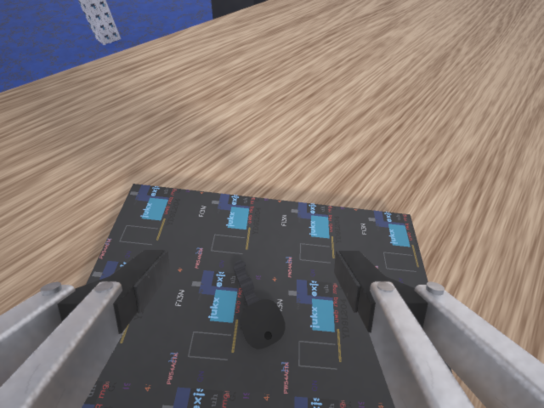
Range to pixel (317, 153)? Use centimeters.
Approximately 22.2 cm.
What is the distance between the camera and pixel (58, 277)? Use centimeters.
14.7 cm, roughly.
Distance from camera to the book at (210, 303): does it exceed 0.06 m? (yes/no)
Yes
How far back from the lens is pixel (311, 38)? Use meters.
Approximately 0.336 m.
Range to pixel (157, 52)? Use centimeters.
28.4 cm or so.
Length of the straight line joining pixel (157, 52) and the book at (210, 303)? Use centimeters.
roughly 29.2 cm
